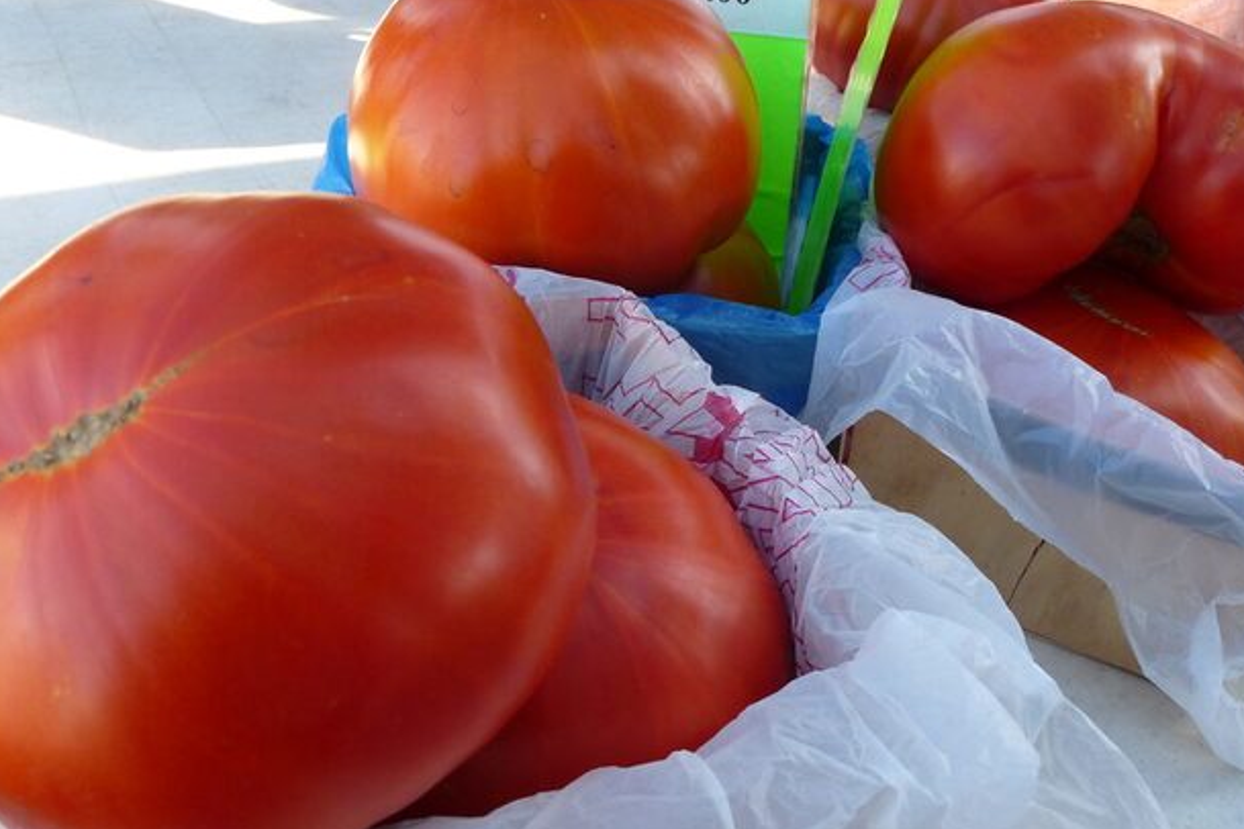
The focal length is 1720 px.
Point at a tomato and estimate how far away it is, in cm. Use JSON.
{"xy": [227, 533], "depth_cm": 26.1}
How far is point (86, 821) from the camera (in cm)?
26.9
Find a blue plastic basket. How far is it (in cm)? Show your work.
Location: (726, 321)
Edge pixels: (313, 182), (824, 305)
Apparent span = sqrt((824 - 313)^2 + (305 - 182)^2) = 526 px
True span ≈ 12.7 cm
Distance = focal length * true span / apparent span = 1720 * 12.7 / 526 = 41.5 cm
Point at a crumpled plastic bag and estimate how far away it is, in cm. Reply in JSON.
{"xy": [1177, 507], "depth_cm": 39.2}
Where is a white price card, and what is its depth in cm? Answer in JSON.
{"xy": [758, 31], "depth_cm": 45.4}
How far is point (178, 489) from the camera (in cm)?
26.2
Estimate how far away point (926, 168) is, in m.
0.431
